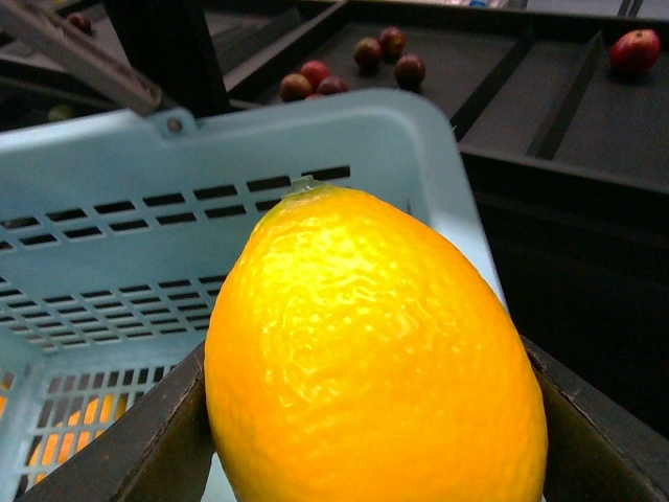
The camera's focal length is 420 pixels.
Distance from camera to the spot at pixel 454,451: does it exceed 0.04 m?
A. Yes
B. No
A.
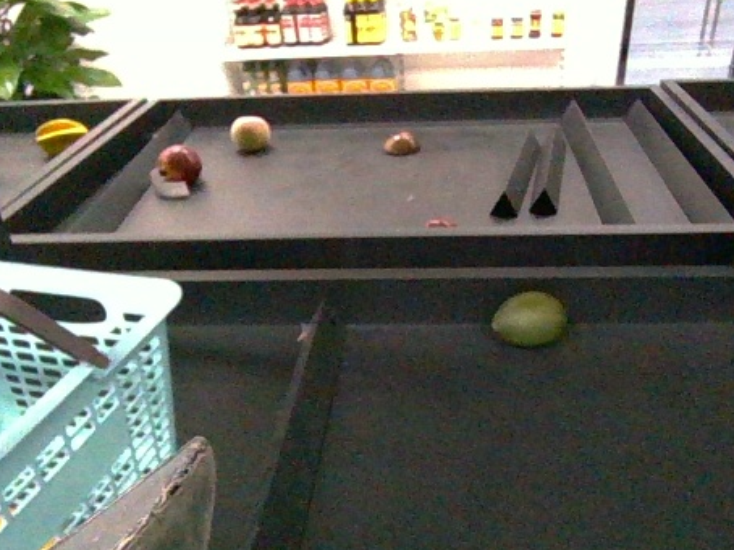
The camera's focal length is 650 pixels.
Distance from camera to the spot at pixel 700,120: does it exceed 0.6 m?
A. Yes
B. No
A.
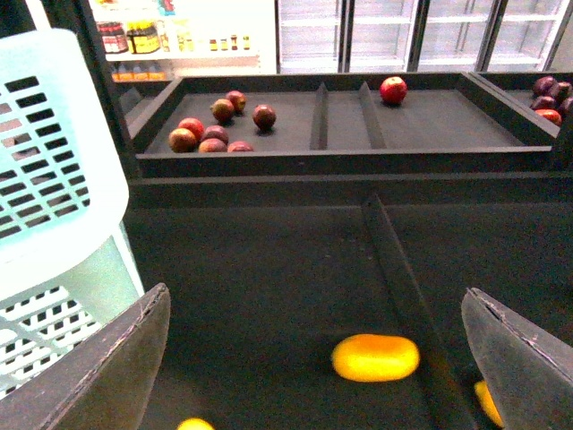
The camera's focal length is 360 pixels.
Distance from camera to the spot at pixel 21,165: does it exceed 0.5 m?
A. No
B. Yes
A.
